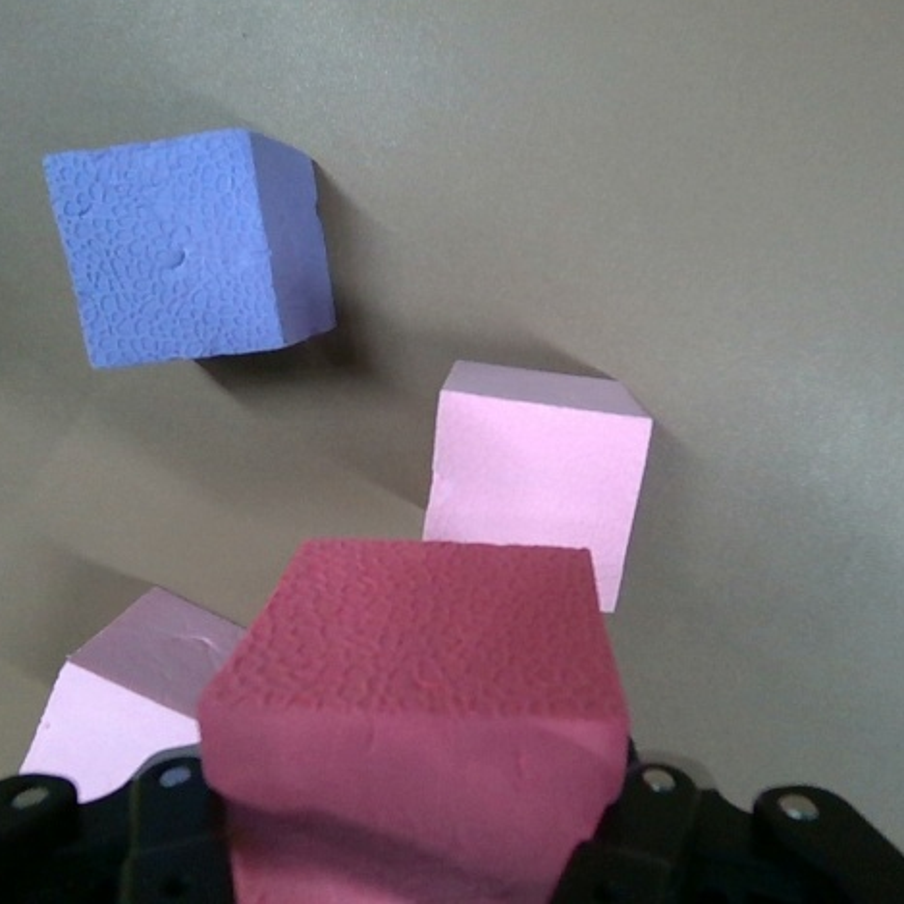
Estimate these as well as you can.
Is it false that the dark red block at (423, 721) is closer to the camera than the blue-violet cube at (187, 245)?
No.

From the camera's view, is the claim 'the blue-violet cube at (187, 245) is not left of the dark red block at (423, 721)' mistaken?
Yes.

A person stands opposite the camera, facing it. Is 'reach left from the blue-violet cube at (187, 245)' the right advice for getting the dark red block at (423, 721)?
Yes.

